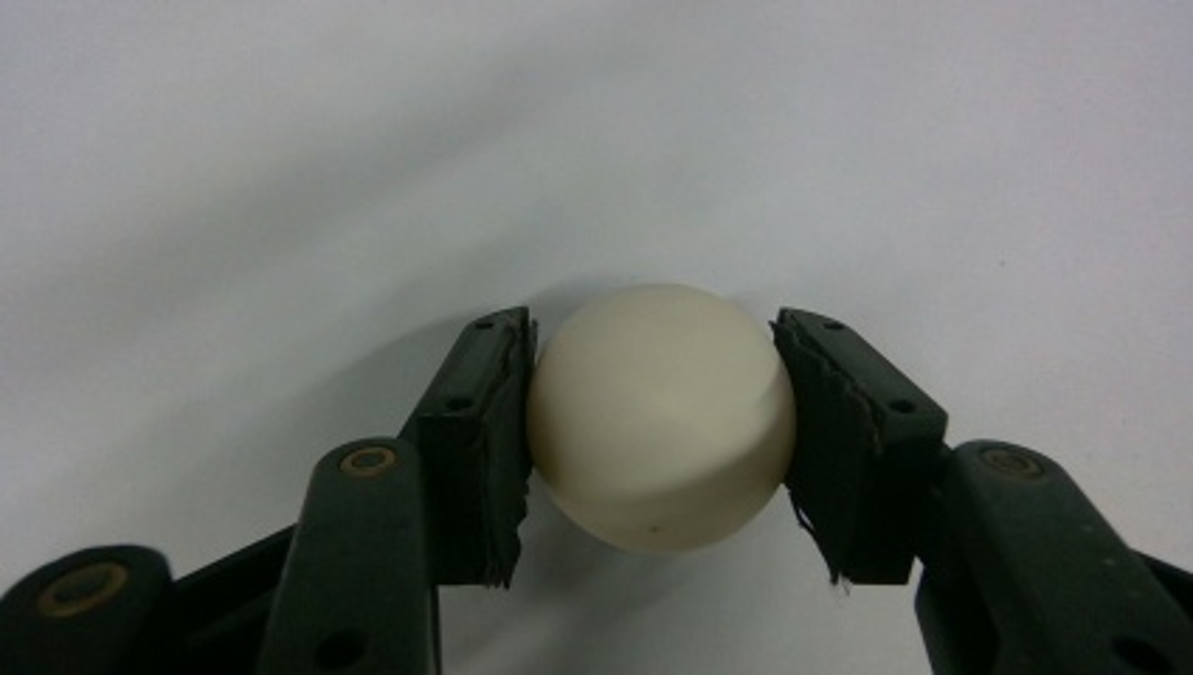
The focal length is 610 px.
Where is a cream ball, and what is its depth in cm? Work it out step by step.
Pixel: (656, 414)
Opposite edges: (530, 417), (794, 417)
Size in the image = 794 - 530 = 264 px
Actual size ~ 3.6 cm
Depth = focal length * actual size / size in the image = 610 * 3.6 / 264 = 8.3 cm
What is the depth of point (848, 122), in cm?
12.2
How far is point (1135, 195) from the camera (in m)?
0.124
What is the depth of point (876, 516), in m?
0.070
